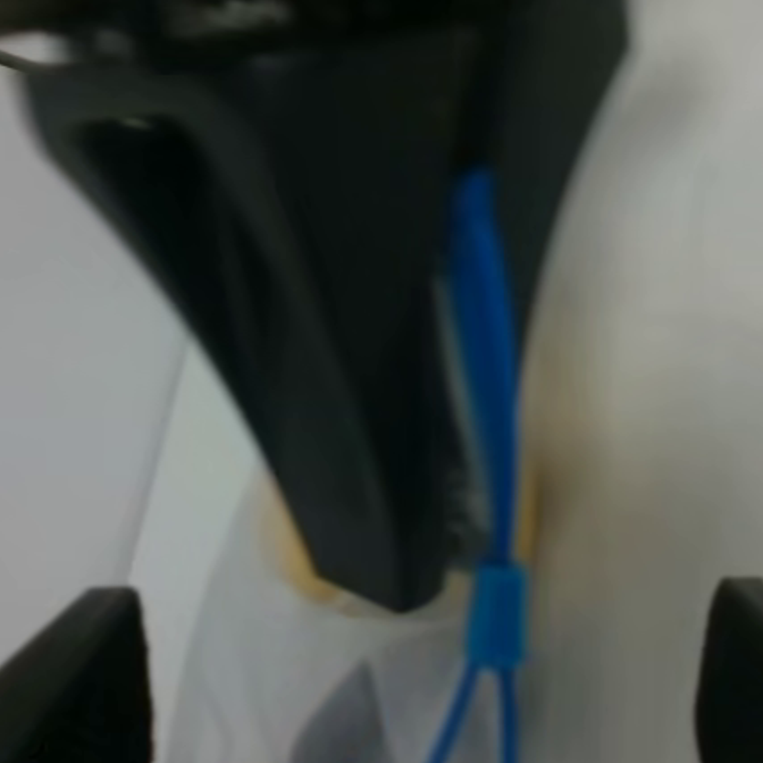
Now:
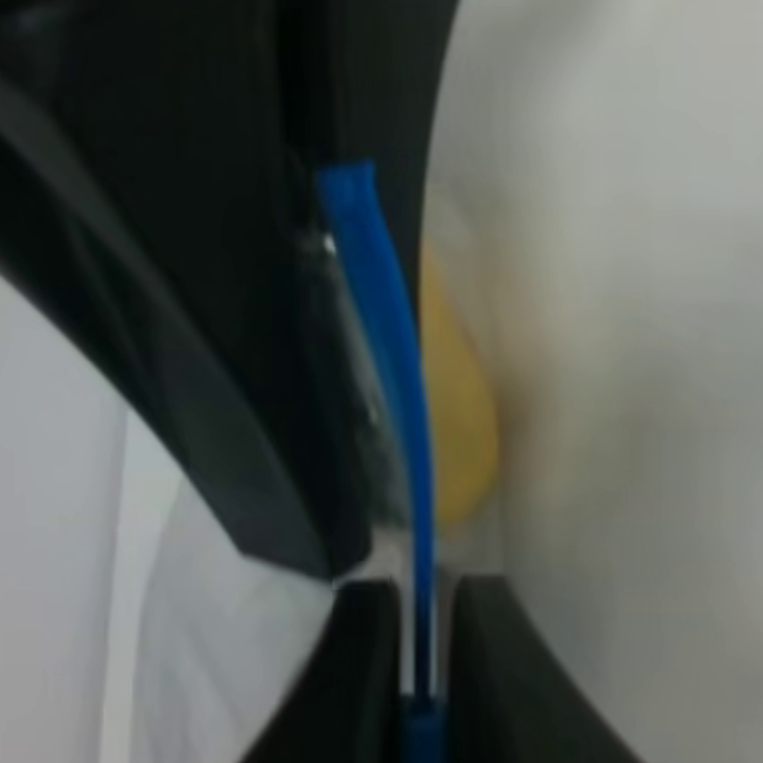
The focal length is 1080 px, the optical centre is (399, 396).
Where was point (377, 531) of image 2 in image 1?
[451, 570]
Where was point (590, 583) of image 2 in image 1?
[608, 667]
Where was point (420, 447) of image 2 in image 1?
[509, 494]
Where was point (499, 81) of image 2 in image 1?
[580, 179]
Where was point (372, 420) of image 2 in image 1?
[467, 464]
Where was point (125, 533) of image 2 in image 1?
[144, 561]
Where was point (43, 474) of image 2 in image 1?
[76, 492]
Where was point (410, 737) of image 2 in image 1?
moved
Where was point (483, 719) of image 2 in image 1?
on the gripper
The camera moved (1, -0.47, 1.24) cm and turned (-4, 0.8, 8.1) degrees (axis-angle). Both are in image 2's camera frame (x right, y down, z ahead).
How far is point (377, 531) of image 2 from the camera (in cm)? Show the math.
Match in image 1: (451, 570)
Lens distortion: small
With the camera's turn undone = (451, 570) rotated by (4, -0.8, -8.1) degrees = (454, 486)
Shift in x = 454 - 377 = 77 px
Pixels from centre = 454 - 399 = 55 px
Depth = (focal length * move right - pixels from centre * move ahead) / shift = (1080 * 1 - 55 * 1.24) / 77 = (1080 - 68.2) / 77 = 1011.8 / 77 = 13.1 cm
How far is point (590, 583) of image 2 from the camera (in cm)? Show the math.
Match in image 1: (608, 667)
Lens distortion: small
With the camera's turn undone = (608, 667) rotated by (4, -0.8, -8.1) degrees = (620, 557)
Shift in x = 620 - 590 = 30 px
Pixels from centre = 620 - 399 = 221 px
Depth = (focal length * move right - pixels from centre * move ahead) / shift = (1080 * 1 - 221 * 1.24) / 30 = (1080 - 274.04) / 30 = 805.96 / 30 = 26.9 cm
